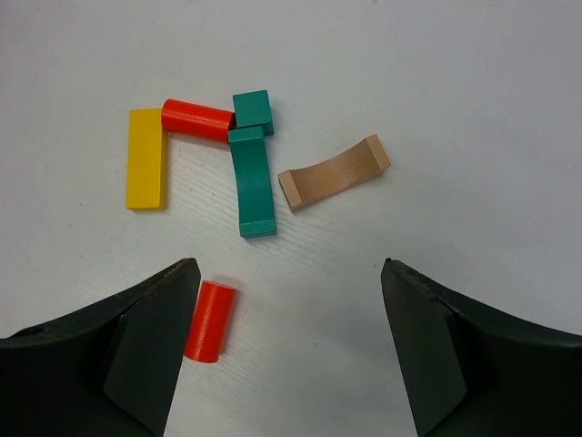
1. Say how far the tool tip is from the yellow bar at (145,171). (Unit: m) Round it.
0.16 meters.
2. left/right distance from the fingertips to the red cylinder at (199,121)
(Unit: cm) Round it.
Left by 6 centimeters.
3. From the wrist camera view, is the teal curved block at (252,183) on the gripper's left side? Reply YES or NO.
YES.
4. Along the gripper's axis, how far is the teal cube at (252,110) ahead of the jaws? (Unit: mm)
138 millimeters.
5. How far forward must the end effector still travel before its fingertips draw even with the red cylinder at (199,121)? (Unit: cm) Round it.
13 centimeters.
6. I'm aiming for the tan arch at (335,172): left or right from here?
Right.
